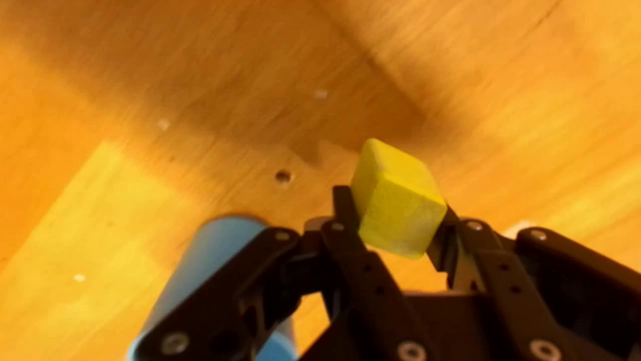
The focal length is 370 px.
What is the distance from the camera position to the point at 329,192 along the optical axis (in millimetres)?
210

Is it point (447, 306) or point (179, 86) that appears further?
point (179, 86)

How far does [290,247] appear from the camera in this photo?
11.3 cm

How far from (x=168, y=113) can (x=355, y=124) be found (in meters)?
0.093

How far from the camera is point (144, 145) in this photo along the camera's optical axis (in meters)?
0.190

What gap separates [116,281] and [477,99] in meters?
0.244

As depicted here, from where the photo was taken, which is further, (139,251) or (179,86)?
(139,251)

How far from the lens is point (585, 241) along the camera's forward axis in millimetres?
240

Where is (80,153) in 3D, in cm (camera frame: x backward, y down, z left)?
(-19.0, -1.5, 12.5)

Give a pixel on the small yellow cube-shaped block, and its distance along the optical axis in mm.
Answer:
(400, 197), 135 mm

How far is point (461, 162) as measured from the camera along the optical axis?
20.3cm

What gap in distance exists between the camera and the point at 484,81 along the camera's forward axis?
0.180m

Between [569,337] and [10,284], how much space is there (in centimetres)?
30.3

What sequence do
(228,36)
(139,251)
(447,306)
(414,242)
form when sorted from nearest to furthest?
(447,306), (414,242), (228,36), (139,251)

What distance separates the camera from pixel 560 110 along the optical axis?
0.190 meters

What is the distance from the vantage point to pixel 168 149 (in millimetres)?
191

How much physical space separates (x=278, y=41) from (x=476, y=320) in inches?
5.35

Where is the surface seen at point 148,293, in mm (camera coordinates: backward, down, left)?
(-248, 75, 117)
